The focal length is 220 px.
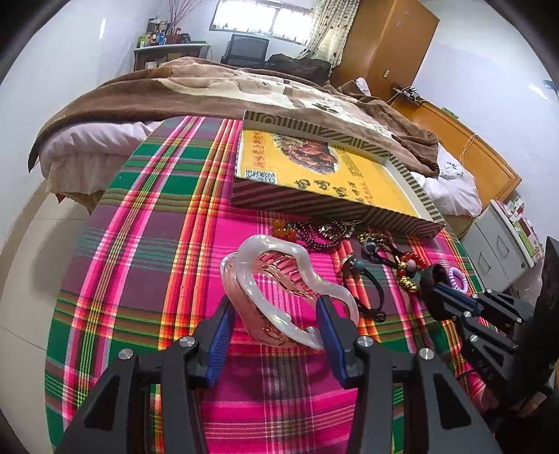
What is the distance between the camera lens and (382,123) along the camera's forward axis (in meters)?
1.17

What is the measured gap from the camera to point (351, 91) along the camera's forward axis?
1451mm

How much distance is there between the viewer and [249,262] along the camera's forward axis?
0.10m

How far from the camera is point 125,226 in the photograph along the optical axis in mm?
162

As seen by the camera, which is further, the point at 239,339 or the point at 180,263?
the point at 180,263

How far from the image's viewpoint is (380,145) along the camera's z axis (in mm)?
743

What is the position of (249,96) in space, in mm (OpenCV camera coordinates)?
(-99, -539, 643)

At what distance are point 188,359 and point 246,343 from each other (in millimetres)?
74

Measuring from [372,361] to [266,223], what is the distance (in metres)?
0.17

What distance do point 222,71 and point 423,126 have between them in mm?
1620

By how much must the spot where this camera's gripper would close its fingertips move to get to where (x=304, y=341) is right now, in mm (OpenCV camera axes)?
(14, 14, -31)

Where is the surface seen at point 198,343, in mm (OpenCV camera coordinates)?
(-30, 38, 73)

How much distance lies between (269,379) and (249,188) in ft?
0.53

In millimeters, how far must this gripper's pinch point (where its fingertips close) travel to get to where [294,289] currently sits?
15

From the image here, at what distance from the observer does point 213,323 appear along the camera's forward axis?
0.282 feet

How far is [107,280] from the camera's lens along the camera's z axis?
12.8cm

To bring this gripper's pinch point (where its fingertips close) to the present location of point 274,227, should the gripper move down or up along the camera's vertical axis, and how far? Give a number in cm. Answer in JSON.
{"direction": "up", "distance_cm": 5.1}

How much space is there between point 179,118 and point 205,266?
0.33 meters

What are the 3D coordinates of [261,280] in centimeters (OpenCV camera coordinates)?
(-1.2, 2.8, 16.9)

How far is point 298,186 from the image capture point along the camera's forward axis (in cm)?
26.0

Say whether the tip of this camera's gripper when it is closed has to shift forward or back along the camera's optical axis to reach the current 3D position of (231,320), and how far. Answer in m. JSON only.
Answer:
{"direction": "back", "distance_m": 0.029}

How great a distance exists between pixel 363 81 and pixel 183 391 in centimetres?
222.3

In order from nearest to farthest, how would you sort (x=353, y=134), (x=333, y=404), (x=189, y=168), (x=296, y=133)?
(x=333, y=404), (x=189, y=168), (x=296, y=133), (x=353, y=134)

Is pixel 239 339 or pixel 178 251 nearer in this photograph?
pixel 239 339

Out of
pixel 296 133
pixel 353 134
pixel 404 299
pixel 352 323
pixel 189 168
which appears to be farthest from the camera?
pixel 353 134

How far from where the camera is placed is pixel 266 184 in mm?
195

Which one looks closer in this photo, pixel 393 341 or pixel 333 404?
pixel 333 404
